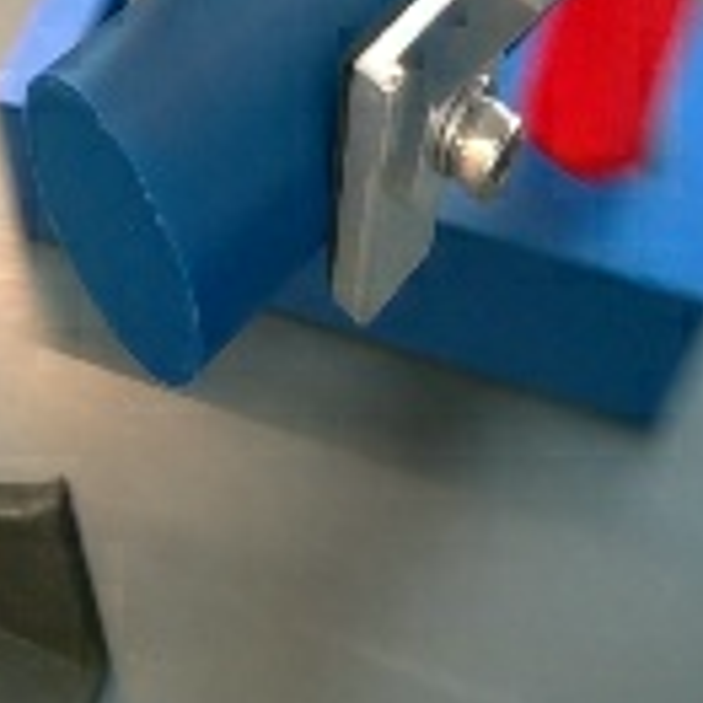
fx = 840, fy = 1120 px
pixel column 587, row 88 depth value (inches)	9.8
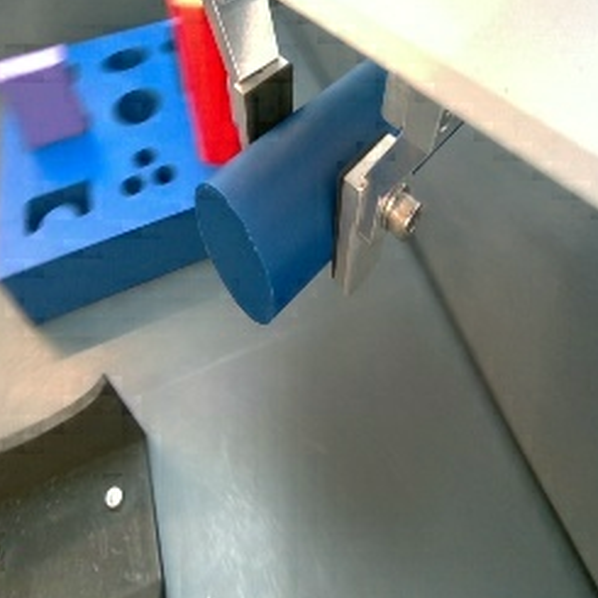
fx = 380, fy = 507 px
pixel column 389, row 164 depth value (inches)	4.1
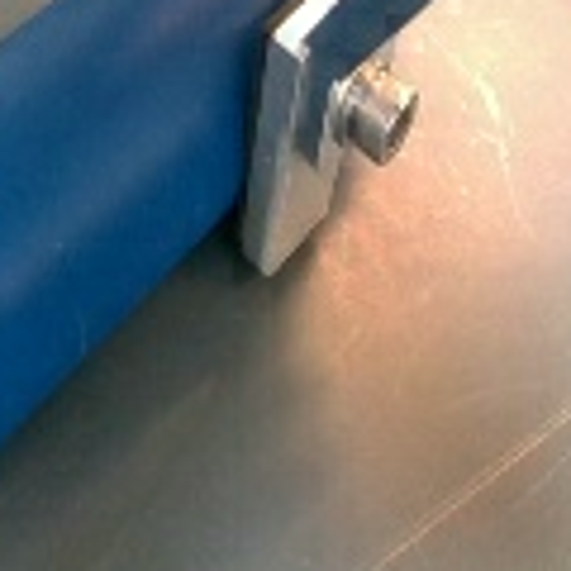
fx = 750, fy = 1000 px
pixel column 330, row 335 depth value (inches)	5.6
